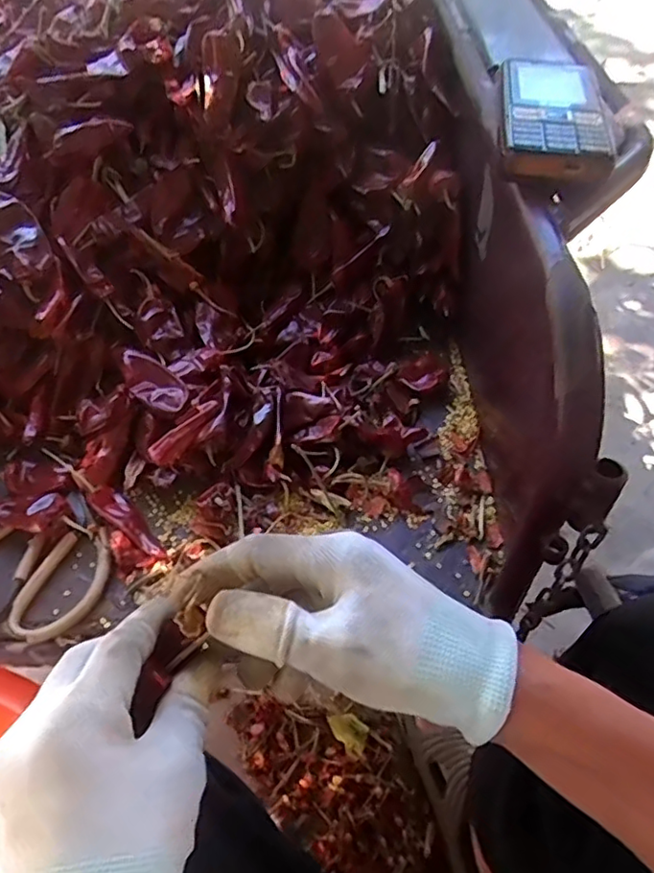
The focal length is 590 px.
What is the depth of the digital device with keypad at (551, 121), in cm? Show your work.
Edges: (558, 62), (558, 182)
True span ≈ 7.1 cm
Span in pixels = 182 - 62 = 120 px
Distance from the camera = focal length * true span / span in pixels = 590 * 7.1 / 120 = 34.9 cm
